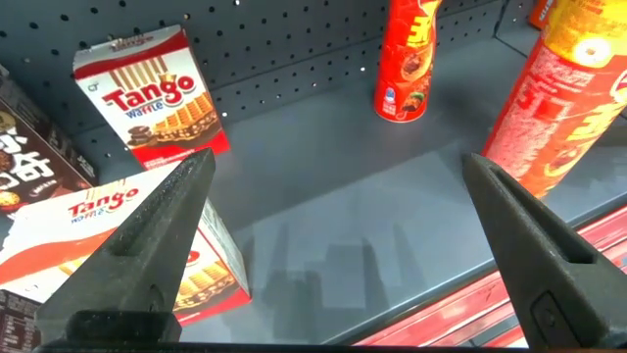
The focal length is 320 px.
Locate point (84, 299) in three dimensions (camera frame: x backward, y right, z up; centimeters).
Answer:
(-6.5, -4.7, -2.4)

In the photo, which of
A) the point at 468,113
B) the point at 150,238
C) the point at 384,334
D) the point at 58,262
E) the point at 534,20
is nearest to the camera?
the point at 150,238

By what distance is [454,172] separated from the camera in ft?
1.16

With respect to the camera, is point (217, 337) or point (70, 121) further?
point (70, 121)

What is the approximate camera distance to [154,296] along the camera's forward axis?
78mm

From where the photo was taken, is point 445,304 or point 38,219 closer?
point 38,219

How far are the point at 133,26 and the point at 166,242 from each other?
305 millimetres

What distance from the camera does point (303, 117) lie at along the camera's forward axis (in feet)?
1.38

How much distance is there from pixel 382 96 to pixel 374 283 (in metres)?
0.21

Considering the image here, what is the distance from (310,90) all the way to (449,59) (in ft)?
0.75

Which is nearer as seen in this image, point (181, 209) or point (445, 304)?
point (181, 209)

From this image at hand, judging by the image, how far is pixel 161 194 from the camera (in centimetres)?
9.2

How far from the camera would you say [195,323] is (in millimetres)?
268

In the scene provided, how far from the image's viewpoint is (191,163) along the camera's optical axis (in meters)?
0.11

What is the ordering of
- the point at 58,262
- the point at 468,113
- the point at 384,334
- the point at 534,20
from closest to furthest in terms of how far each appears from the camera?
the point at 58,262 < the point at 384,334 < the point at 468,113 < the point at 534,20

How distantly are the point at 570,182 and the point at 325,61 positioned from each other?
30.6 centimetres

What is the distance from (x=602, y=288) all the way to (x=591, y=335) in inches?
0.43

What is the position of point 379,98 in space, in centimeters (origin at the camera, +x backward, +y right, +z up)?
(-38.9, 7.7, 9.8)

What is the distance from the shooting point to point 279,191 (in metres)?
0.35

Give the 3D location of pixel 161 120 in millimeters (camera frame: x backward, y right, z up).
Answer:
(-325, -157, 61)

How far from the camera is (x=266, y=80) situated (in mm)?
398

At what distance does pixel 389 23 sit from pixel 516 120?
0.15m

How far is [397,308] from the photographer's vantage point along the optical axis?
0.27 m
